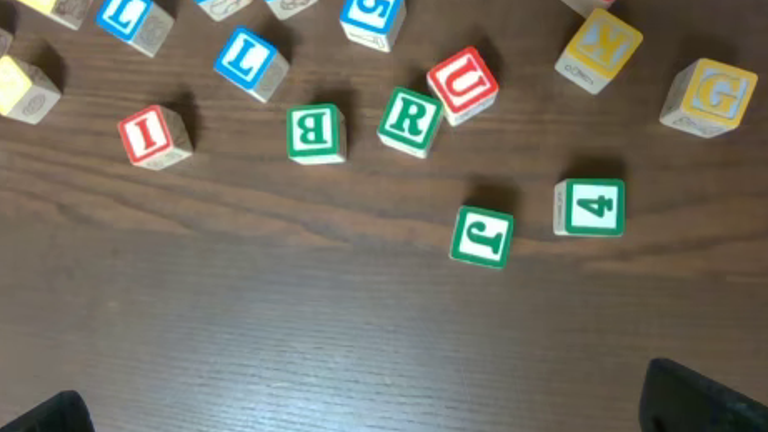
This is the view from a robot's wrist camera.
Which of the green-framed block at (483, 227) or the yellow block at (607, 40) survives longer if the picture is cropped downward from its top?
Answer:
The green-framed block
Want the yellow block at (607, 40) closer to the image centre? Push it from which side, left or right?
Answer:
Right
If fog creeps into the image from the bottom edge, which of the green-framed block at (483, 227) or the yellow block at (607, 40) is swallowed first?
Answer:
The green-framed block
Suppose the green-framed block at (483, 227) and the yellow block at (607, 40) swapped spots. In the image, which side of the yellow block at (607, 40) would the green-framed block at (483, 227) then be on: left or right?
Answer:
Right
